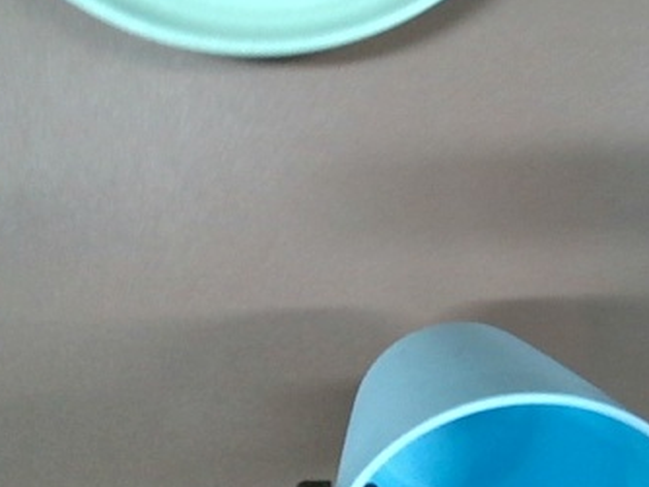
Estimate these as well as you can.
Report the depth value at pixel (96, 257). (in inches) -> The camera is 10.2 inches from pixel (96, 257).
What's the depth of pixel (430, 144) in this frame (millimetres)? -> Pixel (430, 144) sits about 245 millimetres away.
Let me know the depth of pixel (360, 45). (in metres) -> About 0.244 metres from the camera.
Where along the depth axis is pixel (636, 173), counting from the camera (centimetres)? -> It's about 24.0 centimetres away.
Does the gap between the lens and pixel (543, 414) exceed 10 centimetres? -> Yes.
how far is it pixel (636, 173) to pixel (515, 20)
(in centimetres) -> Around 6.3 centimetres.
